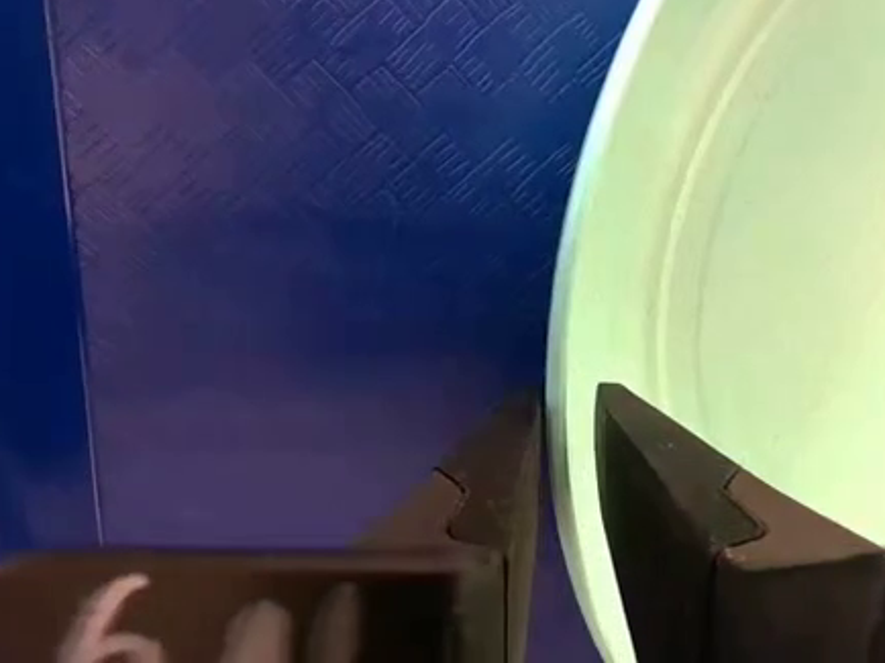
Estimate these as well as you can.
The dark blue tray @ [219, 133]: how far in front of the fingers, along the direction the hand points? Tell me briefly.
Approx. 19 millimeters.
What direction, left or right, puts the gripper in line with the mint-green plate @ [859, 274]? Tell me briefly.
Right.
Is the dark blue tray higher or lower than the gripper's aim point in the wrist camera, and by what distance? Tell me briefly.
Estimate: 44 millimeters up.
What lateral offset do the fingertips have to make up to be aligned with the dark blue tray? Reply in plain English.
Roughly 60 millimeters to the left for the dark blue tray.
